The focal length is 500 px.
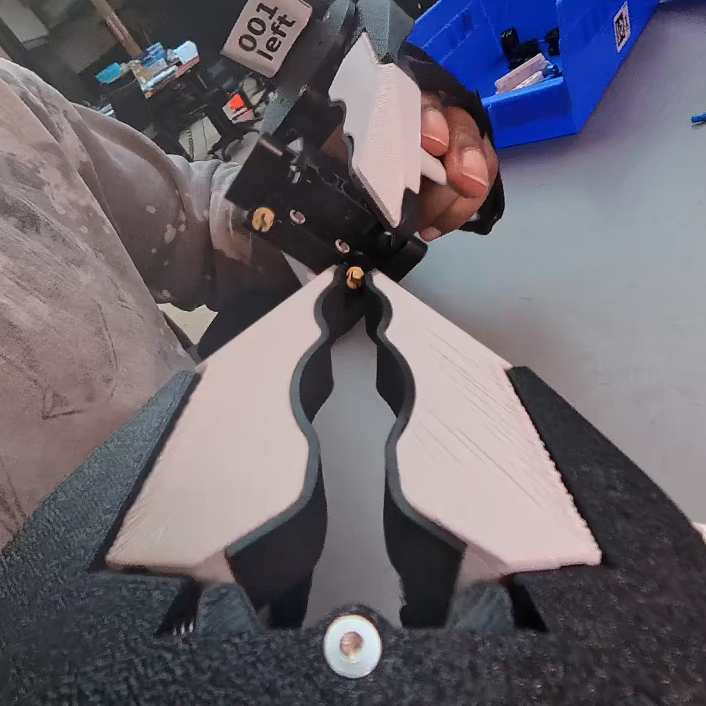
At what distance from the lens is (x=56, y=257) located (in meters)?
0.272

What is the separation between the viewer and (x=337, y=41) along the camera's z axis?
19.8cm

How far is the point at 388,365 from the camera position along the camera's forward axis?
0.105 metres

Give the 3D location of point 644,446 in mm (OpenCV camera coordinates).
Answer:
(116, 36, 201)

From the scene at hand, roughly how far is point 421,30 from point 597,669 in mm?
624

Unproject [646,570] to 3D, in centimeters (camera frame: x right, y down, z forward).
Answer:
(3.7, 2.7, 6.4)

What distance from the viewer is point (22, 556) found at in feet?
0.217

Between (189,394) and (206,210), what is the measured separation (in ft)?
1.153

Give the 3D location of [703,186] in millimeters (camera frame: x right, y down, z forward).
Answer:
(204, -99, 286)

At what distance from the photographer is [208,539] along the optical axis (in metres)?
0.068

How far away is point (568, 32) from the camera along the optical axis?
34.7cm

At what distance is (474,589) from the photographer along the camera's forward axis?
0.063 meters

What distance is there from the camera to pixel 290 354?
9.9cm

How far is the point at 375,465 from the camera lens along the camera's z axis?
0.263 meters
